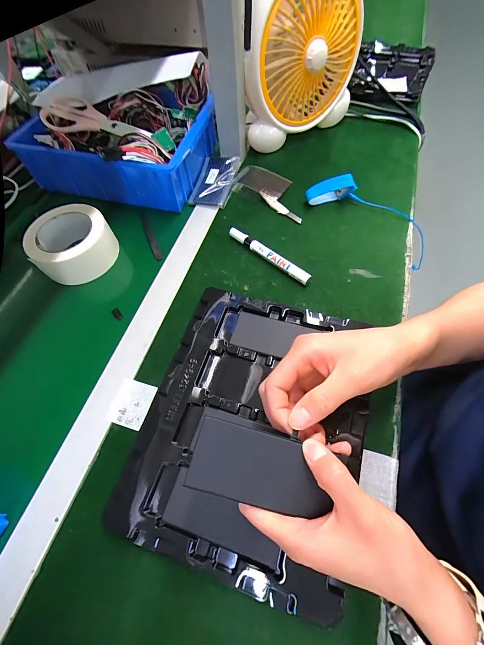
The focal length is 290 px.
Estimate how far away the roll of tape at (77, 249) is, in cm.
42.7
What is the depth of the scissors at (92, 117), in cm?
46.4
